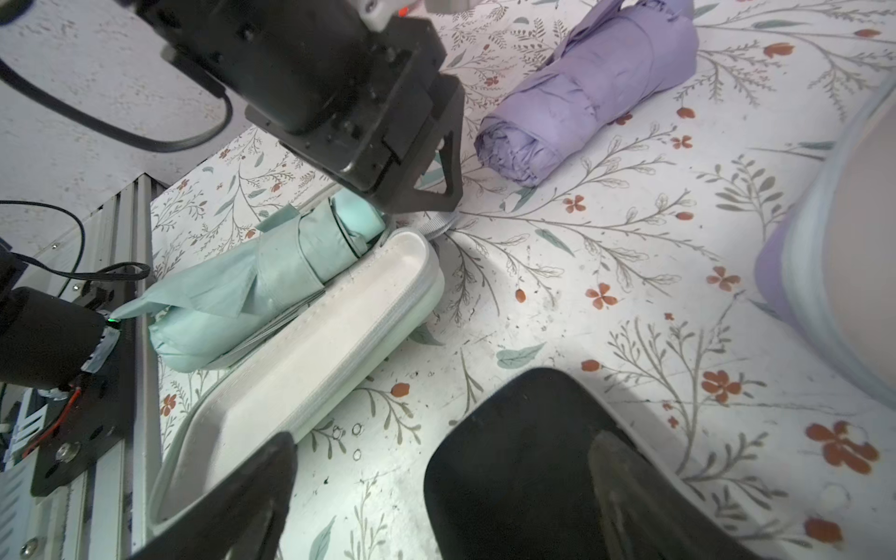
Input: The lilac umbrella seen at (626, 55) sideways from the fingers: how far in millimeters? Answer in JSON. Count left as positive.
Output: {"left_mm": -111}
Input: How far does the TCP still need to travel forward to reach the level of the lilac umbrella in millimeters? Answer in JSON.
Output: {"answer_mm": 168}
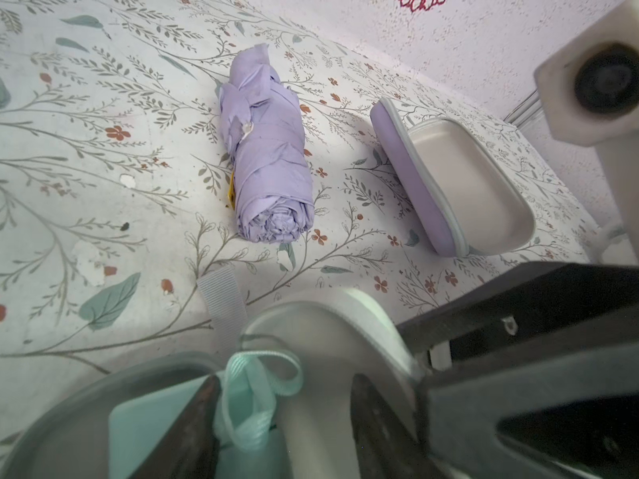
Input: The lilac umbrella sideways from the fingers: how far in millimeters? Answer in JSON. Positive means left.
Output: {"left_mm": 21}
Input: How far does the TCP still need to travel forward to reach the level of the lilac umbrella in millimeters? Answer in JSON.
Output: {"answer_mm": 130}
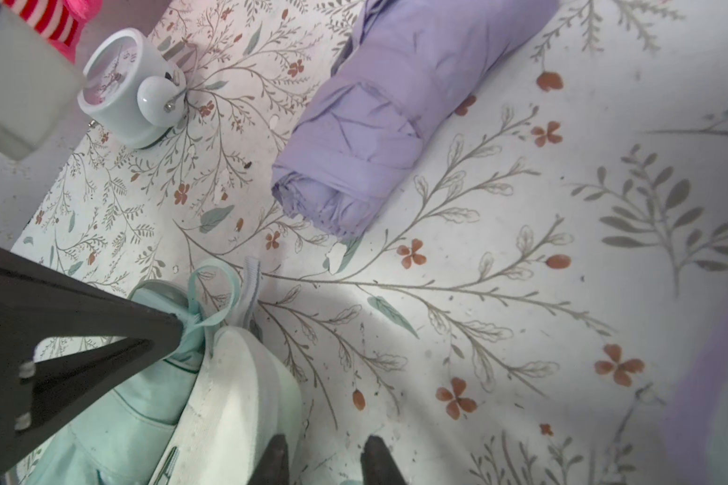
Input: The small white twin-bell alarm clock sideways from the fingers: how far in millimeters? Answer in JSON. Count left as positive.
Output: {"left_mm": 160}
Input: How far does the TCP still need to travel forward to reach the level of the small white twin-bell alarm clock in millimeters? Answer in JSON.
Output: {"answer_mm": 230}
